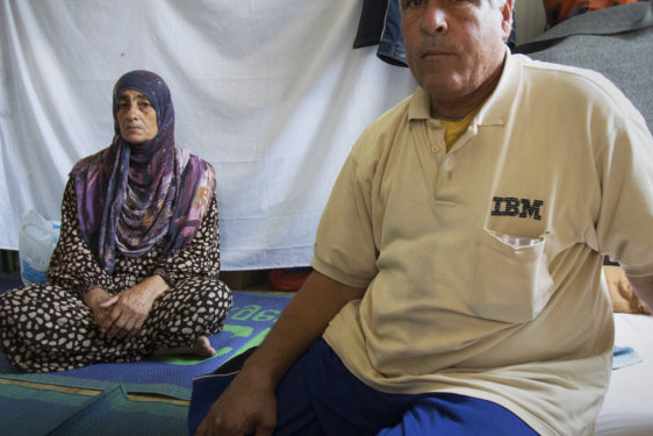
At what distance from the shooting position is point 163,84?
80.8 inches

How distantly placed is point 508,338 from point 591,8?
182 cm

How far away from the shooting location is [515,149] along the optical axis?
82 centimetres

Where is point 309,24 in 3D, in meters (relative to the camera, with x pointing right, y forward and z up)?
(-0.08, 2.48, 0.88)

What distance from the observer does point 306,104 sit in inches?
99.2

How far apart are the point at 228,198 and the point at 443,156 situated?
191 centimetres

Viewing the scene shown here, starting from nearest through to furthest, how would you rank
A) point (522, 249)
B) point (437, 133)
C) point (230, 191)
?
point (522, 249) → point (437, 133) → point (230, 191)

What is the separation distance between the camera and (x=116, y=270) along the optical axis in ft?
6.51

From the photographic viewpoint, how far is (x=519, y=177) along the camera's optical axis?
2.64ft

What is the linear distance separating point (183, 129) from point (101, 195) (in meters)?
0.78

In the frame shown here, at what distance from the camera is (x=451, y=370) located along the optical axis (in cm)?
85

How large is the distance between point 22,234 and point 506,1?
236 cm

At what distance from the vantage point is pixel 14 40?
2.92m

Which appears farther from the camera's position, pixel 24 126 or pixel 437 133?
pixel 24 126

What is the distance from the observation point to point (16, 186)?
301 cm

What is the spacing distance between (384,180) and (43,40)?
2614 mm

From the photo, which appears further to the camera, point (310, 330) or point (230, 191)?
point (230, 191)

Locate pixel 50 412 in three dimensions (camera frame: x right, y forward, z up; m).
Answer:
(-0.68, 1.46, -0.48)

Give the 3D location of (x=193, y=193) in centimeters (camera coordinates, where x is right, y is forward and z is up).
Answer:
(-48, 205, 9)

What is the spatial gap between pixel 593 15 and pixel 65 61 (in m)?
2.48

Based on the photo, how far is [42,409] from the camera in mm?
1480

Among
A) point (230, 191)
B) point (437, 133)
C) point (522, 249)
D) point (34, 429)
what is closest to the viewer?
point (522, 249)
